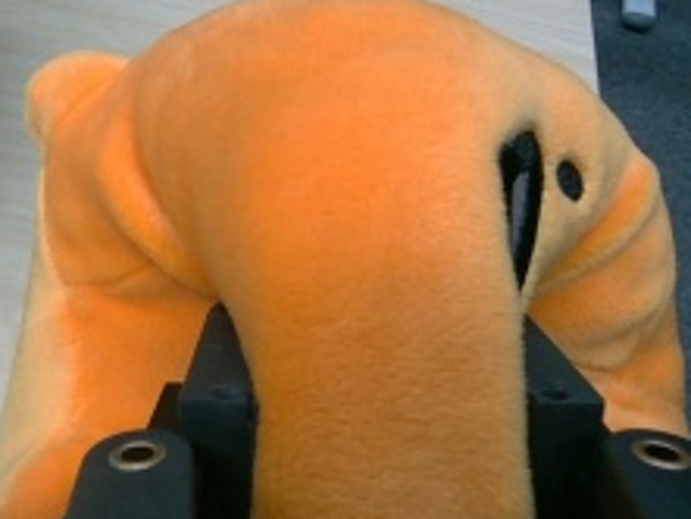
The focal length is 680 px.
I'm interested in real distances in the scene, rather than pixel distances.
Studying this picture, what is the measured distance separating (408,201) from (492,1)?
1.180ft

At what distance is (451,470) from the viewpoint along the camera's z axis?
0.068m

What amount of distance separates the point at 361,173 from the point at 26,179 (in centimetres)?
23.8

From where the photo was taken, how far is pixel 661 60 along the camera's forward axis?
1510 mm

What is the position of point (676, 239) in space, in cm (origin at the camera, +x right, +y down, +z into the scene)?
(55.1, -3.2, 117.2)

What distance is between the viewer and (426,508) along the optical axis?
67 mm

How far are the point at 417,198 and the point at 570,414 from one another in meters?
0.029

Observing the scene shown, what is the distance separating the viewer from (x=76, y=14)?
34.6cm

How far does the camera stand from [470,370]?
0.070m

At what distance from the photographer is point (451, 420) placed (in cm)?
6.9

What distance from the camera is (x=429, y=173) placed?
0.072 m

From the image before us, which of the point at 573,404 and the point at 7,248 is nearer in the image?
the point at 573,404

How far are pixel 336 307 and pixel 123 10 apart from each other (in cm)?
33.2

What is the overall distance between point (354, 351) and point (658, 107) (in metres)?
1.502

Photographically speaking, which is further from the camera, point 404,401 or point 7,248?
point 7,248

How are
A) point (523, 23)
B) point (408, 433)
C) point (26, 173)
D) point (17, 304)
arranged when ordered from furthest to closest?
point (523, 23) > point (26, 173) > point (17, 304) > point (408, 433)

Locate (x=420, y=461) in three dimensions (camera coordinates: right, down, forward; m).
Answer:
(0.007, 0.020, 0.067)

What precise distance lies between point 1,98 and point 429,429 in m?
0.296

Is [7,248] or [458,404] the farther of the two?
[7,248]

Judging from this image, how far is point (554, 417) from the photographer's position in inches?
2.89

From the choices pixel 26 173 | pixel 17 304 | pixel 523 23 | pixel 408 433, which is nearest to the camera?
pixel 408 433

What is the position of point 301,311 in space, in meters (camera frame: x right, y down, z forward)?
(-0.005, 0.005, 0.071)

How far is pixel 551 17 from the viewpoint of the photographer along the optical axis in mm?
391
